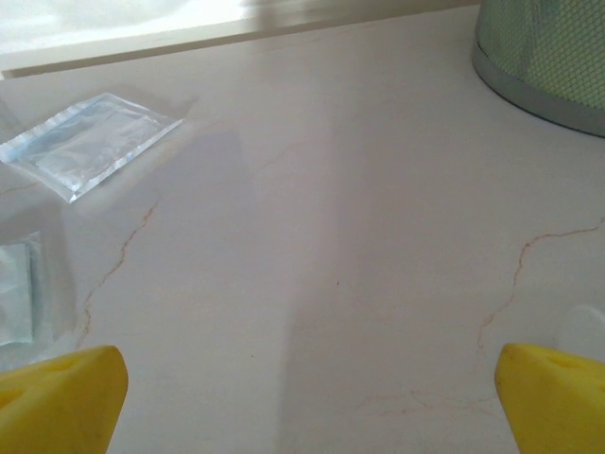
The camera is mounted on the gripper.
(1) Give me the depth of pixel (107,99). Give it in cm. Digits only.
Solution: 31.0
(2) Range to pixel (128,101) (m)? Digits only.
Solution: 0.306
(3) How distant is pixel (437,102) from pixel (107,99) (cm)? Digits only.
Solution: 26.6
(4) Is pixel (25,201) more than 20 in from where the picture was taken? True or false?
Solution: False
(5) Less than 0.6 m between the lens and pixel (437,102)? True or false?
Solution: True
